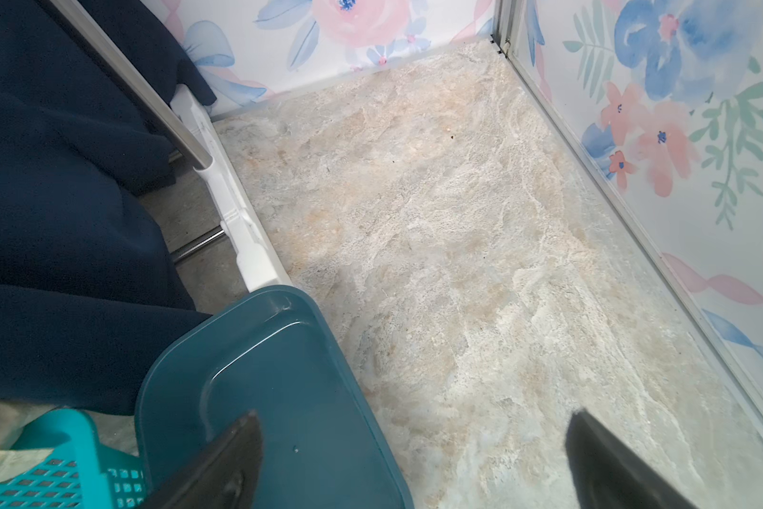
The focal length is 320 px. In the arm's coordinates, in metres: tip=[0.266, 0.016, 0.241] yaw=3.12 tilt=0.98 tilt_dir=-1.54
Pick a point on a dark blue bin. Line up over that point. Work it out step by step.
Dark blue bin: pixel (262, 359)
Where the gripper would land: (444, 438)
Offset right in the picture: about -0.185 m
Offset up in the picture: about 0.066 m
Picture right, in the arm's axes = (cos(yaw), sin(yaw)) = (cos(3.12), sin(3.12)) = (-1.000, 0.022)
Picture up, in the arm's axes = (-sin(yaw), cos(yaw)) = (-0.022, -1.000)
Move = offset right * picture right + offset up * picture up = -0.185 * (-1.000, 0.022) + 0.066 * (-0.022, -1.000) = (0.184, -0.070) m
Target = tip + move = (0.266, 0.016) + (0.184, -0.070) = (0.450, -0.054) m
Length of the move = sqrt(0.184^2 + (-0.070)^2) = 0.197 m
Lined up before the move (within 0.02 m)? 0.197 >= 0.02, so no
